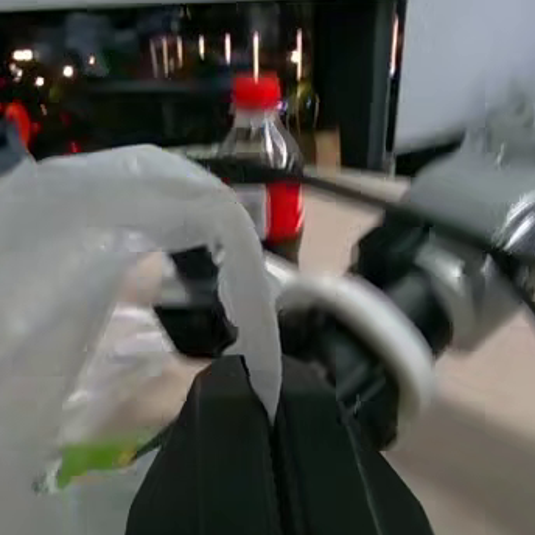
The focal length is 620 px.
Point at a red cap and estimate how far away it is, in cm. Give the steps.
Pixel: (254, 92)
Edges: (232, 91), (280, 91)
Span in pixels = 280 - 232 = 48 px
Real span ≈ 3.1 cm
Depth = focal length * real span / span in pixels = 620 * 3.1 / 48 = 40.0 cm
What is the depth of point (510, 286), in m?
0.222
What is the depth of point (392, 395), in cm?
19.6
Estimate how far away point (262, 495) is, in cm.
6.3
